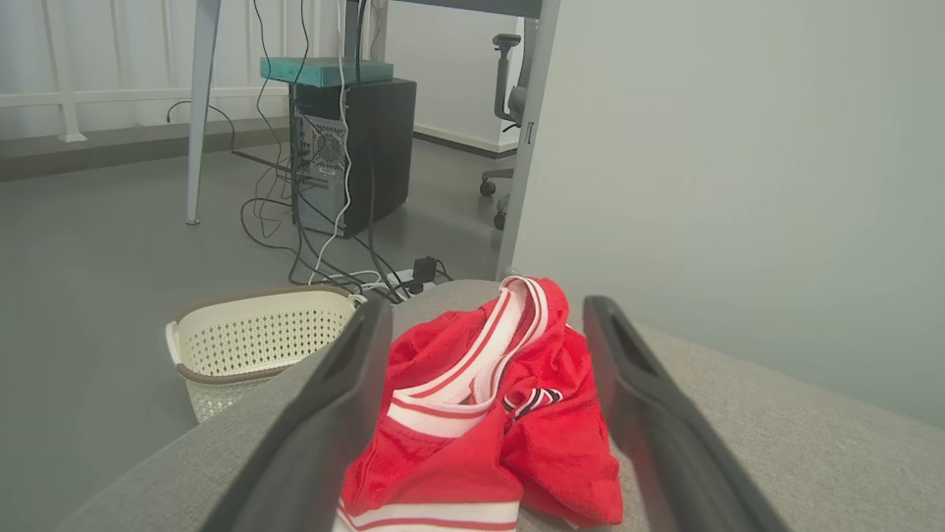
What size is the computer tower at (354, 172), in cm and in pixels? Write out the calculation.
Real span: about 44.5 cm
Endpoints: (354, 86), (354, 234)
Apparent span = 234 - 86 = 148 px
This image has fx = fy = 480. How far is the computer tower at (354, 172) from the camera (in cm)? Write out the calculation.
Depth = focal length * real span / apparent span = 480 * 44.5 / 148 = 144.3 cm
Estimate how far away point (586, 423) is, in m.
0.28
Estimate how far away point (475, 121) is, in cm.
288.4
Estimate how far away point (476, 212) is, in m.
1.99
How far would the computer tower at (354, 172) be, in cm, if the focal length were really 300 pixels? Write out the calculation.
Depth = focal length * real span / apparent span = 300 * 44.5 / 148 = 90.2 cm
